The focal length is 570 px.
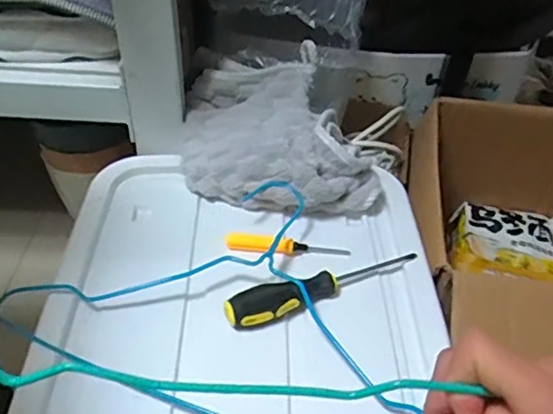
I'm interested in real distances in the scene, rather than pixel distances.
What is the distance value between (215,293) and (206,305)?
16 mm

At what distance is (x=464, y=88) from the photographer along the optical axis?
0.85 metres

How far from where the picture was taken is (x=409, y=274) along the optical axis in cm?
57.9

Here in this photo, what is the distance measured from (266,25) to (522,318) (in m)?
0.49

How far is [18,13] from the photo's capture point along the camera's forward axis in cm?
64.8

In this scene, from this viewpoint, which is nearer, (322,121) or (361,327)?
(361,327)

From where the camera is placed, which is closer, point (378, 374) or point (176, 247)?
point (378, 374)

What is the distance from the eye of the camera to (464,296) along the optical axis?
21.66 inches

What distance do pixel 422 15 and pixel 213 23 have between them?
0.46 m

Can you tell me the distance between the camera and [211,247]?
590 millimetres

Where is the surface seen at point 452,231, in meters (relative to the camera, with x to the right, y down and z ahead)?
(0.279, 0.038, 0.900)

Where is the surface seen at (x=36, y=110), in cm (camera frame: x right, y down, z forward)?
(-28.6, -11.5, 67.6)

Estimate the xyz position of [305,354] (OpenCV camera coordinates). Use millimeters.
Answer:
(26, 136, 522)

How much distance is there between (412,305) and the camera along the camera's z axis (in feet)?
1.82

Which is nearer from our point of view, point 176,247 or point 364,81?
point 176,247

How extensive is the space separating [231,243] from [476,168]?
0.48m

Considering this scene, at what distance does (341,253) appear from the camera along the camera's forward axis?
1.965ft

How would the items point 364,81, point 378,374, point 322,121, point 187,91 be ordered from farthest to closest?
point 364,81 > point 187,91 > point 322,121 > point 378,374

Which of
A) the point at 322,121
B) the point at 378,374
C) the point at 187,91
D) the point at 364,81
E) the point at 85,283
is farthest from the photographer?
the point at 364,81

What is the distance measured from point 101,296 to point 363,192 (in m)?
0.30

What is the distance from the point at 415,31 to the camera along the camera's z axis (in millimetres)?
1098

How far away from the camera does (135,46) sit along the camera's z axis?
610 mm

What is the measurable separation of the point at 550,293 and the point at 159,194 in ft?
1.39
